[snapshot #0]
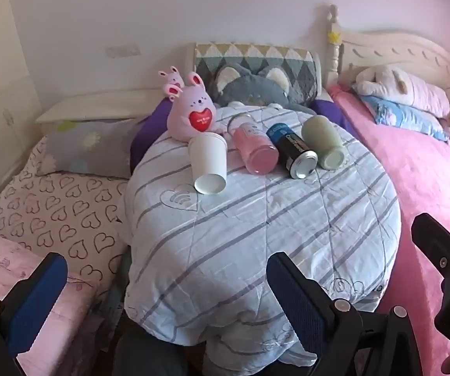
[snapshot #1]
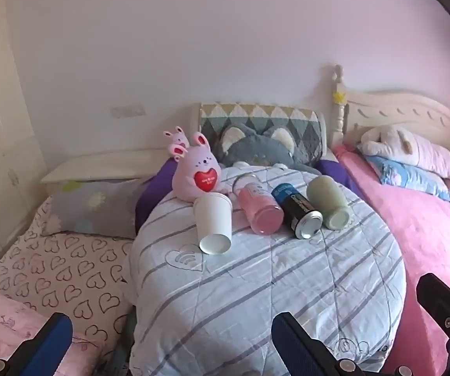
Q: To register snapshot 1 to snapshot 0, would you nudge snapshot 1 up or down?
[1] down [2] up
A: 2
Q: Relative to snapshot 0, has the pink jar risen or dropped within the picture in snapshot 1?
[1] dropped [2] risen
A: 1
